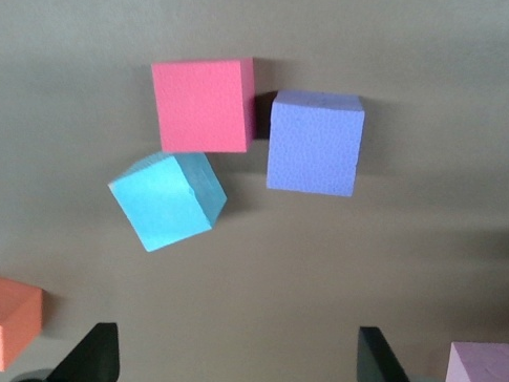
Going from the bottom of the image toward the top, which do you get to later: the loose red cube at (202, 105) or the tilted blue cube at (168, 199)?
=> The loose red cube
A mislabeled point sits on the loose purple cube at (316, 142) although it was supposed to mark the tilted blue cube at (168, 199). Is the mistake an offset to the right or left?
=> Right
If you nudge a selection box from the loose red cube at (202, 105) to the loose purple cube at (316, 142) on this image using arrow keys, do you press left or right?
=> Right
